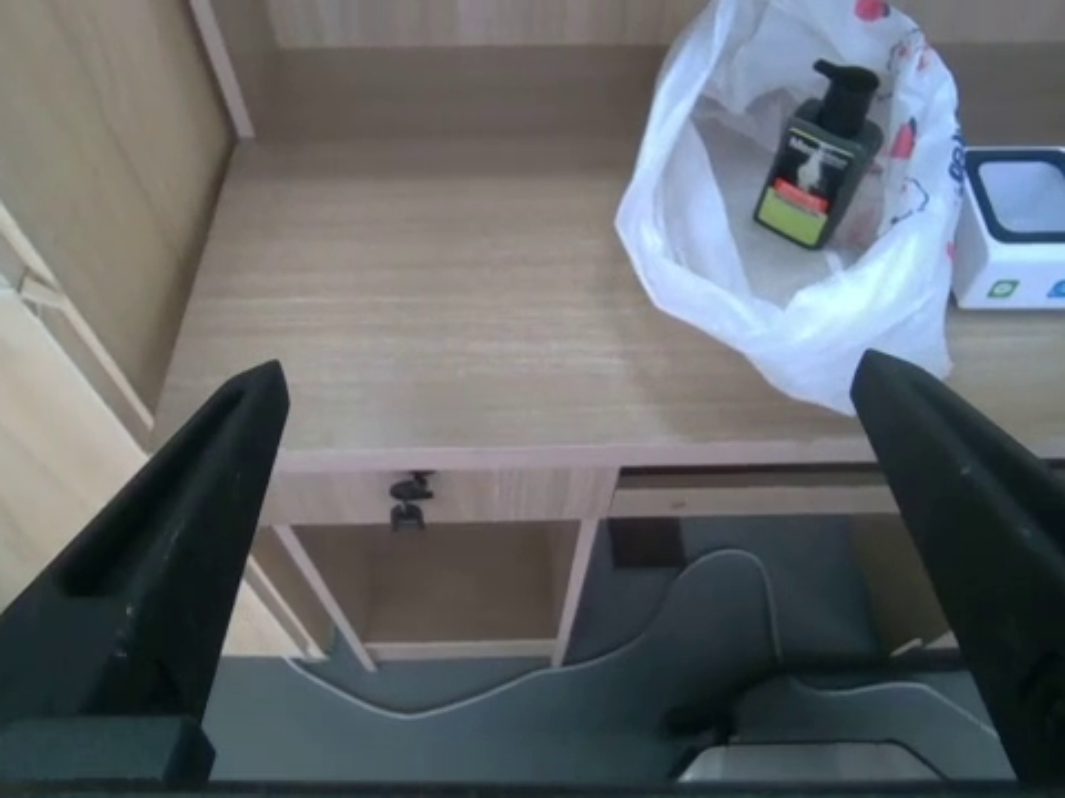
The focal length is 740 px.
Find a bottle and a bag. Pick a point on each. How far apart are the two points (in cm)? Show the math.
Bottle: at (833, 142), depth ≈ 51.3 cm
Bag: at (797, 307), depth ≈ 43.1 cm
Gap across the image ≈ 14.1 cm
Depth gap = 51.3 − 43.1 = 8.2 cm
Straight-line distance = √(gap across the image² + depth gap²) = √(14.1² + 8.2²) = 16.3 cm
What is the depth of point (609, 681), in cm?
108.3
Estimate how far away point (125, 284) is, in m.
0.501
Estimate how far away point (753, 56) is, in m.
0.600
